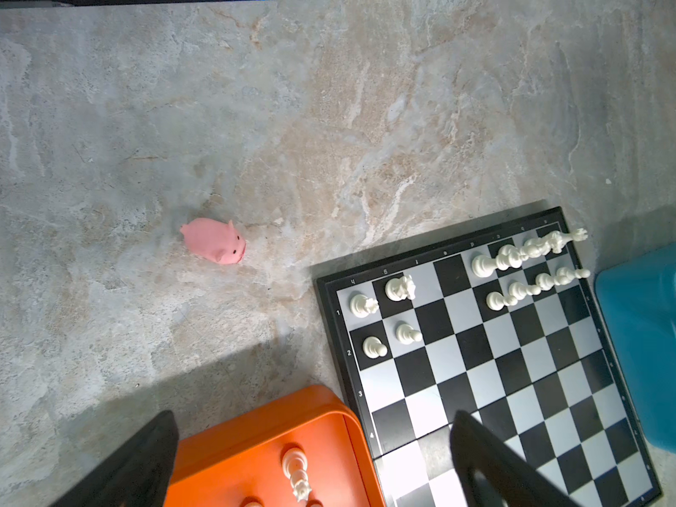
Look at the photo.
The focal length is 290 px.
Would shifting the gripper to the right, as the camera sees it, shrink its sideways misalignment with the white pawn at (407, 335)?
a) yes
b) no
a

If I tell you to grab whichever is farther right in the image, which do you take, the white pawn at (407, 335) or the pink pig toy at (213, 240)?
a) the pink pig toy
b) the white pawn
b

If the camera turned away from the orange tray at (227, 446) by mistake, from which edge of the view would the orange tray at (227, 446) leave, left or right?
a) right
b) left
b

